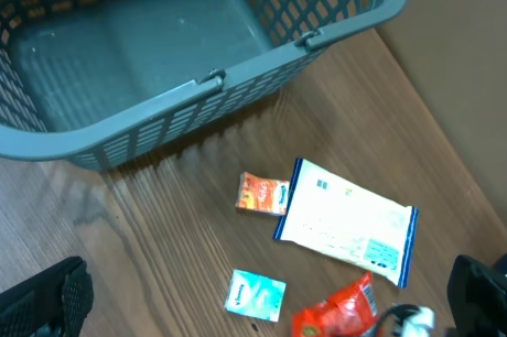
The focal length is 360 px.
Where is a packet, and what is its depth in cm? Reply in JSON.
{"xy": [344, 221], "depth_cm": 56.7}
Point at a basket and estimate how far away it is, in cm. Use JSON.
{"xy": [95, 49], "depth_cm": 51.0}
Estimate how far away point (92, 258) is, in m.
0.46
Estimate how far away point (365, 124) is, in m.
0.67
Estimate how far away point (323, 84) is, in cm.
66.3
